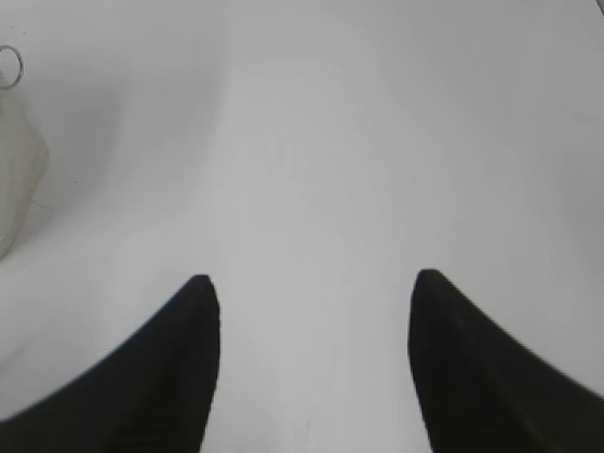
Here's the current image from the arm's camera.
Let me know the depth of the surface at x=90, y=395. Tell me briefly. In camera coordinates, the surface at x=90, y=395 has a depth of 0.076 m.
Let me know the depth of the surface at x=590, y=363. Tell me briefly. In camera coordinates, the surface at x=590, y=363 has a depth of 0.345 m.
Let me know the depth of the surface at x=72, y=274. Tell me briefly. In camera coordinates, the surface at x=72, y=274 has a depth of 0.390 m.
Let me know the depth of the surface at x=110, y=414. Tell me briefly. In camera coordinates, the surface at x=110, y=414 has a depth of 0.071 m.
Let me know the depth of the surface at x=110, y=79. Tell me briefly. In camera coordinates, the surface at x=110, y=79 has a depth of 0.494 m.
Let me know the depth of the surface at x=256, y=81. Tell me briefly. In camera coordinates, the surface at x=256, y=81 has a depth of 0.490 m.
